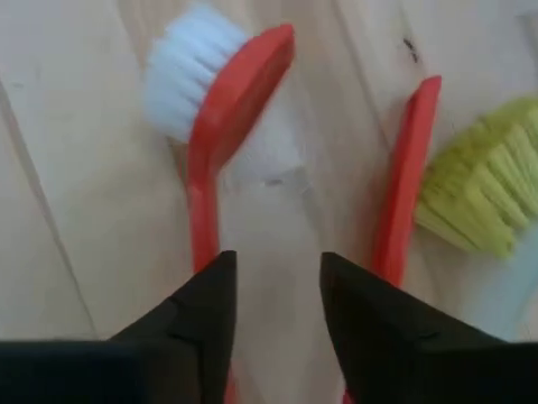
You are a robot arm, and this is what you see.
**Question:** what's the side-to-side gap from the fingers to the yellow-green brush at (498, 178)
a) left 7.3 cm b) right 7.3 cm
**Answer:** b) right 7.3 cm

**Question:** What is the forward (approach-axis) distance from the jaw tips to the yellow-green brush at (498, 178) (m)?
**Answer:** 0.018 m.

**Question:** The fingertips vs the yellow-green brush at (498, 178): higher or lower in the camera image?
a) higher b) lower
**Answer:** b) lower

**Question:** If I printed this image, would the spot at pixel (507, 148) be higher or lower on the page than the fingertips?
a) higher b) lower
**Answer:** a) higher

